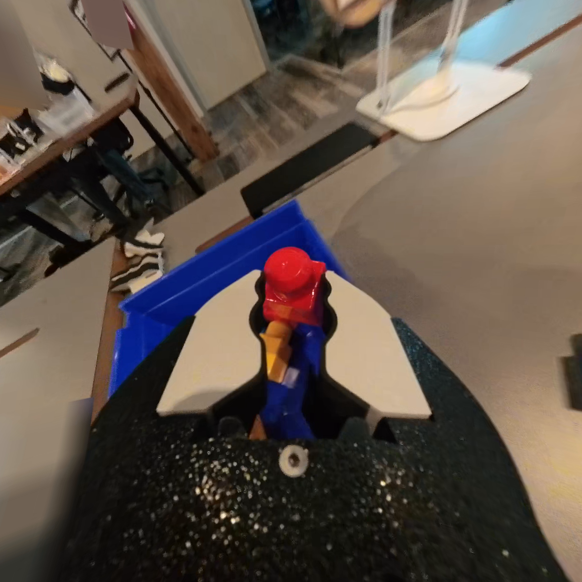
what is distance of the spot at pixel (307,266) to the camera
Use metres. 0.130 meters
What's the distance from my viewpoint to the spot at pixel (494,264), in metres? 0.240 meters
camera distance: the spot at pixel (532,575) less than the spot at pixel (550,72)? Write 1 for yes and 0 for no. 1
